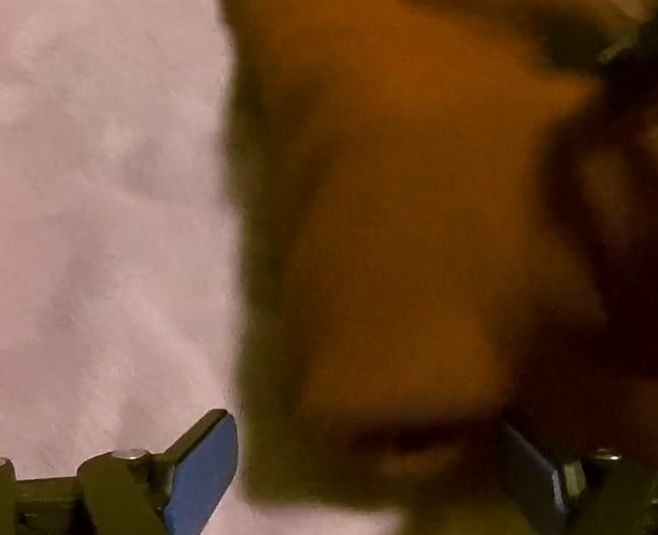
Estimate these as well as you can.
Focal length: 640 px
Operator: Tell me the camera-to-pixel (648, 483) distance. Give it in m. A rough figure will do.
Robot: 0.09
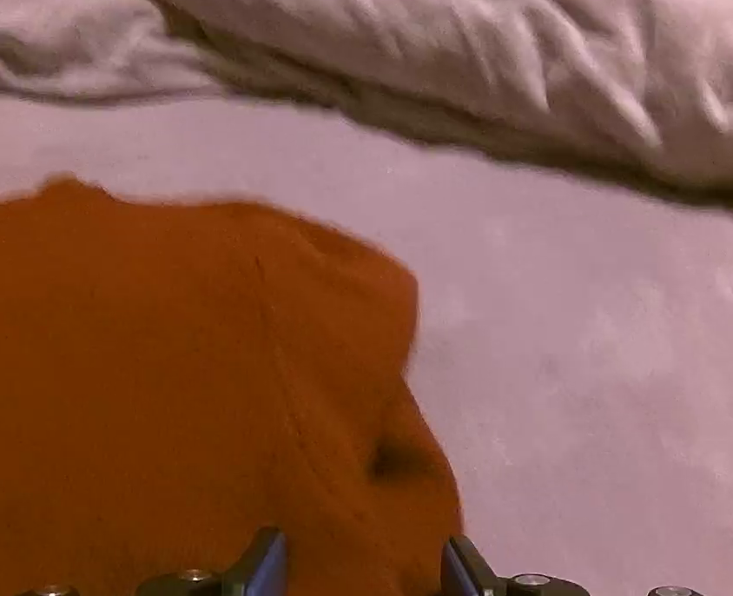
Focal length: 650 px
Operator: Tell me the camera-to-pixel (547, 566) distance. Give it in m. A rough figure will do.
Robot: 0.18
